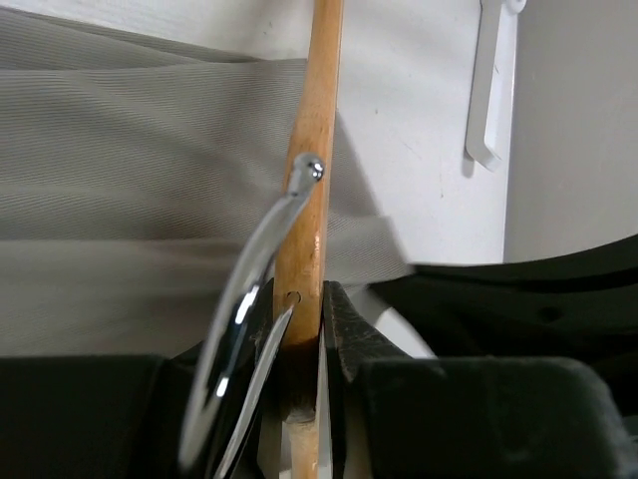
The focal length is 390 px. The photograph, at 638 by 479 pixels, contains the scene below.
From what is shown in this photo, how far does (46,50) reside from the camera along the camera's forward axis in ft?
0.439

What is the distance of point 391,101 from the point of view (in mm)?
291

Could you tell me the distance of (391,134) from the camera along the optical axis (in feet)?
0.969

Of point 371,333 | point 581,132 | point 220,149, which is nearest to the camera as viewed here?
point 371,333

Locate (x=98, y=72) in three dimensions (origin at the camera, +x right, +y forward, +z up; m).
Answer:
(-0.084, 0.145, 0.065)

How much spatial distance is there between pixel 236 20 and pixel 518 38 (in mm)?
491

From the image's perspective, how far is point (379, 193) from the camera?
0.958 ft

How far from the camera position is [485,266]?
7.36 inches

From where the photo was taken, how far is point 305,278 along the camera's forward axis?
0.368 feet

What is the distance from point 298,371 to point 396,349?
0.036 metres

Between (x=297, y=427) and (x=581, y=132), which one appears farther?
(x=581, y=132)

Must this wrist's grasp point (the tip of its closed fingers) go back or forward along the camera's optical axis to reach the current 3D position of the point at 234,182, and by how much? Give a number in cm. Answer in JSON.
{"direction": "forward", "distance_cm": 4.0}

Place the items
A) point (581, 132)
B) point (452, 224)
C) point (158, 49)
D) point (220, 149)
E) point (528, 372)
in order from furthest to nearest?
1. point (581, 132)
2. point (452, 224)
3. point (220, 149)
4. point (158, 49)
5. point (528, 372)

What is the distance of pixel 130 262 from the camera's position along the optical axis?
0.514ft

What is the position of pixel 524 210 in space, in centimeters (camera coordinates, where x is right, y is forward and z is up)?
(29.2, 55.9, 5.1)

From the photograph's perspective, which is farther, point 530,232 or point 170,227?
point 530,232

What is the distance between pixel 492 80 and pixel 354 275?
309 millimetres

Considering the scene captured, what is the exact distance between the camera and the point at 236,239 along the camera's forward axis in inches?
7.58

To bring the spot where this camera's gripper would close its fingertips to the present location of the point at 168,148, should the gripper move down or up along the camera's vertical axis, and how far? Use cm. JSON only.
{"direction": "up", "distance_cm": 5.8}

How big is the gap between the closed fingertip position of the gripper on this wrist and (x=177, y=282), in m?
0.062

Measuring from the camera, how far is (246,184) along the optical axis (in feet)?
0.640

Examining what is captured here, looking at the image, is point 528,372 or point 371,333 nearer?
point 528,372

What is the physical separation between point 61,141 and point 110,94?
0.026m

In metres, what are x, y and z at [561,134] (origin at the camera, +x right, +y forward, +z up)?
(0.322, 0.518, 0.149)

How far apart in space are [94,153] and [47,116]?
0.018 m

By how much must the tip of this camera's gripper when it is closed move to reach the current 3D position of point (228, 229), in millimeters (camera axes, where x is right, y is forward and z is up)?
(-39, 39, 24)

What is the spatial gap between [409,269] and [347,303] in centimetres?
8.3
